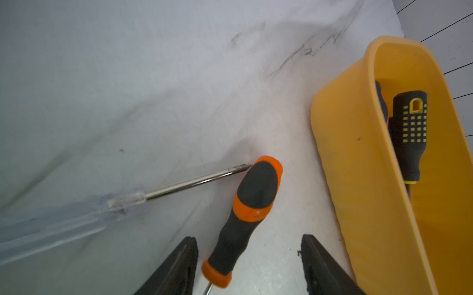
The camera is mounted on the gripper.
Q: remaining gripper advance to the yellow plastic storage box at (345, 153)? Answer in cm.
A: It's 5.3 centimeters.
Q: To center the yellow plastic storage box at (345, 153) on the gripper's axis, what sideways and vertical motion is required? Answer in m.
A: Move the gripper 0.081 meters right and 0.025 meters up.
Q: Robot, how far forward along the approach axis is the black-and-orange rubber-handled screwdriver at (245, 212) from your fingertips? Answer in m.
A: 0.009 meters.
